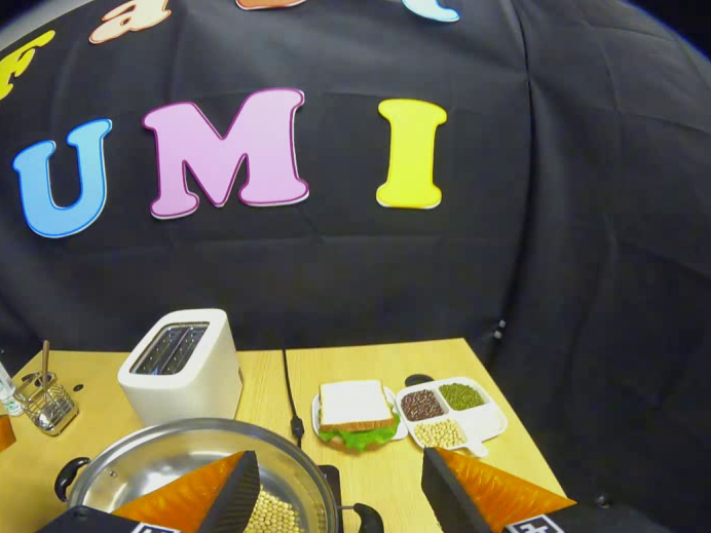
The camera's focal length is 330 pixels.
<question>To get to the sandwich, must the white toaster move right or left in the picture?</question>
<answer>Right</answer>
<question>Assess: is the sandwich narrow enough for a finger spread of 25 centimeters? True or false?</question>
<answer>True</answer>
